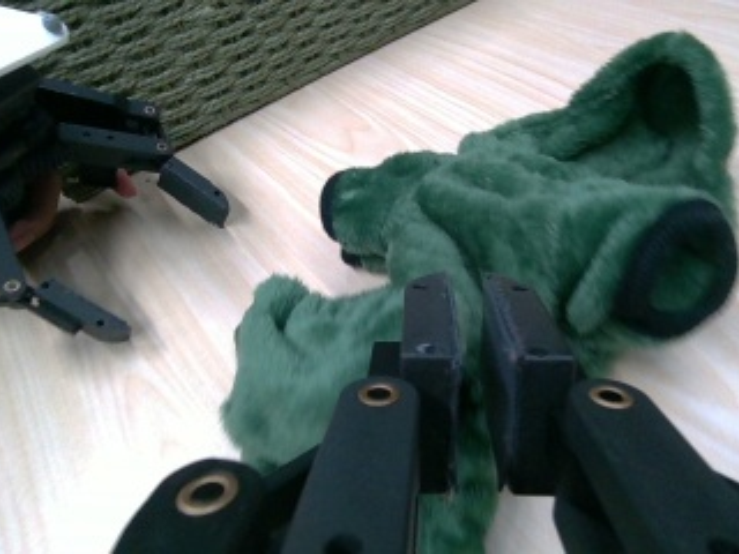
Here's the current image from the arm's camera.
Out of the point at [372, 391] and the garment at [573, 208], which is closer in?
point at [372, 391]
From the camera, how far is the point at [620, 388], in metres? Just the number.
0.070
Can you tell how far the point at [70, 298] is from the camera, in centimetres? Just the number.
23.3
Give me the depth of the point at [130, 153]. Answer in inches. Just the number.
10.6
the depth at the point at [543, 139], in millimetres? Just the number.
236
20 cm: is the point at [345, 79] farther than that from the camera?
Yes.
